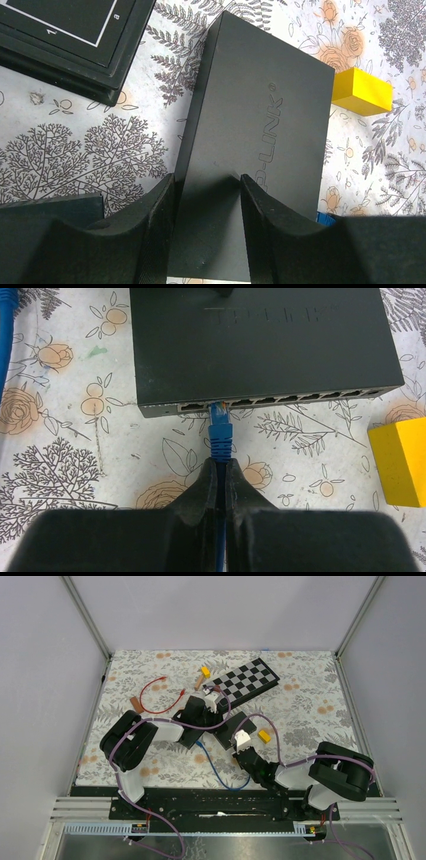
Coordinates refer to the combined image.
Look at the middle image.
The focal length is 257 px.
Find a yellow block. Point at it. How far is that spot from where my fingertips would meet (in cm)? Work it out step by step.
Where the fingertips would meet: pixel (221, 464), depth ≈ 14.9 cm
Yellow block: pixel (410, 459), depth ≈ 14.6 cm
Ahead = object depth - fingertip depth = 14.6 - 14.9 = -0.3 cm
Right of the fingertips ≈ 10.9 cm
Down from the fingertips ≈ -0.3 cm
Straight-line distance = sqrt(ahead^2 + right^2 + down^2) = sqrt((-0.3)^2 + 10.9^2 + (-0.3)^2) = 10.9 cm
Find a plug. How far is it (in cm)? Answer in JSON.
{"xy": [220, 423], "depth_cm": 13.7}
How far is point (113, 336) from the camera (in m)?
0.159
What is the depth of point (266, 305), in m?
0.149
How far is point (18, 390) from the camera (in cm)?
14.5
